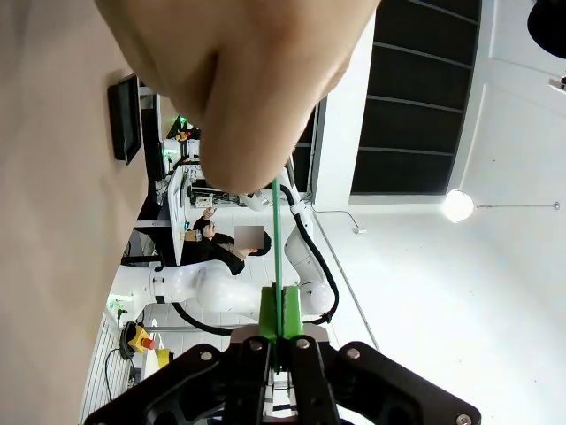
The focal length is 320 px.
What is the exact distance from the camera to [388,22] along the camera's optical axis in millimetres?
3956

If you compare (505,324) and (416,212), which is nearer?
(505,324)

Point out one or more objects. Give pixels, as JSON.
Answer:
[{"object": "PCB", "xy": [278, 248]}]

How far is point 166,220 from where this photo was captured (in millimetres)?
2022

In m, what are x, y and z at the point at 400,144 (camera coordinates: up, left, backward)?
(1.253, -2.034, -5.196)

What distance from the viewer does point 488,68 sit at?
413.9 cm

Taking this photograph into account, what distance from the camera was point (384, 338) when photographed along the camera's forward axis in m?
3.137

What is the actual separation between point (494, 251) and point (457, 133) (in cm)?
225.0

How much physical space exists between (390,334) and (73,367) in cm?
334.6

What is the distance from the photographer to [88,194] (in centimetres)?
49.2

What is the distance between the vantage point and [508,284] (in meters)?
3.793

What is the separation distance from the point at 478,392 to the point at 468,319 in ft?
3.432

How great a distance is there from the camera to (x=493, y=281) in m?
3.881

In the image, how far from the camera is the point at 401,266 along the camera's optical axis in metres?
4.188

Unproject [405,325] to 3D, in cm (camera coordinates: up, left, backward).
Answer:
(-121.5, -138.4, -328.9)

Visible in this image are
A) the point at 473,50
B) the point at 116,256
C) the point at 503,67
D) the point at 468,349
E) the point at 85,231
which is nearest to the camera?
the point at 85,231

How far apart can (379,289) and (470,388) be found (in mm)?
1663

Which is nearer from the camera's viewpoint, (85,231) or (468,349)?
(85,231)
